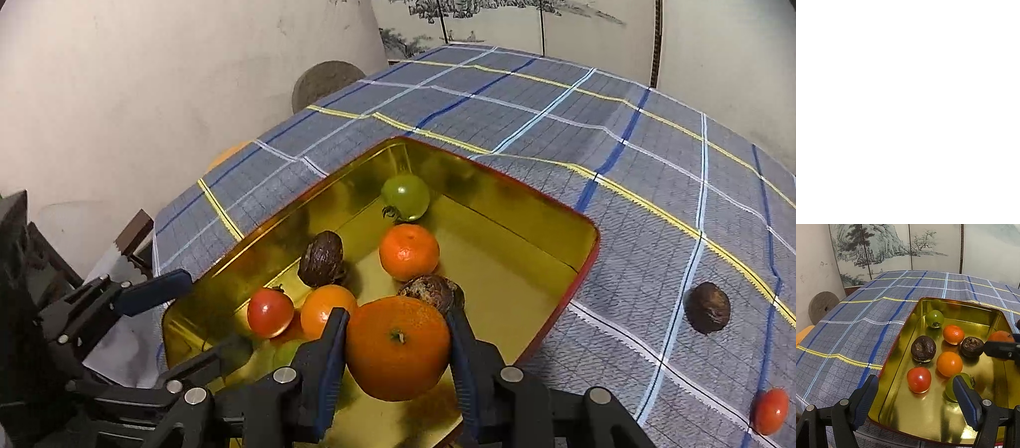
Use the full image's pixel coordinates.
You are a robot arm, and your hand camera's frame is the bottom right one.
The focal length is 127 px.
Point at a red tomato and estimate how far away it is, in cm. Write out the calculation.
Location: (919, 380)
Opposite edges: (907, 382), (931, 377)
Size in pixels = √((931 − 907)² + (382 − 377)²) = 25 px
Actual size ≈ 3.0 cm
Distance from the camera = focal length × actual size / size in pixels = 127 × 3.0 / 25 = 15.2 cm
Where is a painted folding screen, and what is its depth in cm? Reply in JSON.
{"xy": [914, 234], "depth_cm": 79.1}
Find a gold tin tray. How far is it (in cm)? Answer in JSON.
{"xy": [935, 420], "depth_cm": 13.7}
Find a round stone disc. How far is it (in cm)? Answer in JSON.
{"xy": [822, 308], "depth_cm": 115.6}
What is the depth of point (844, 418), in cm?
5.5
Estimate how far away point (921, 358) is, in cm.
18.5
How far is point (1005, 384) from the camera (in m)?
0.157
